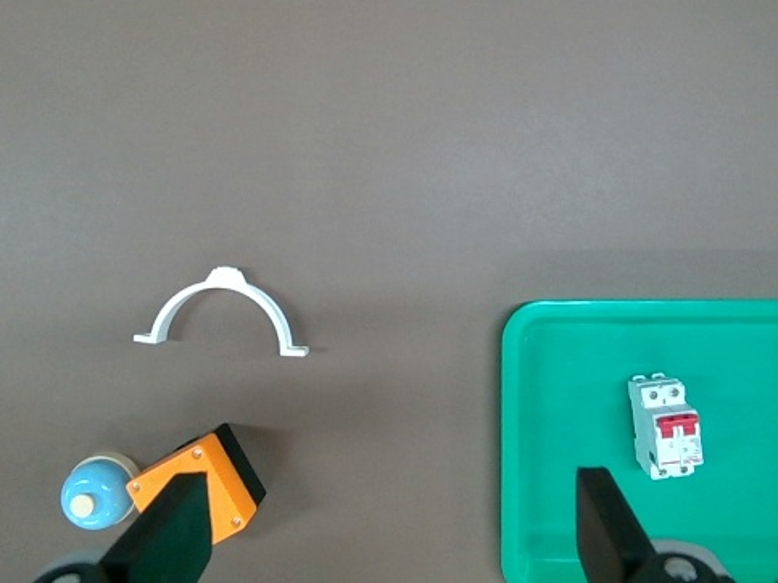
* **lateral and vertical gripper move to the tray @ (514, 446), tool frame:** right 8.2 centimetres; down 14.5 centimetres
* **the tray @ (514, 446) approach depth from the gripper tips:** 34.7 centimetres
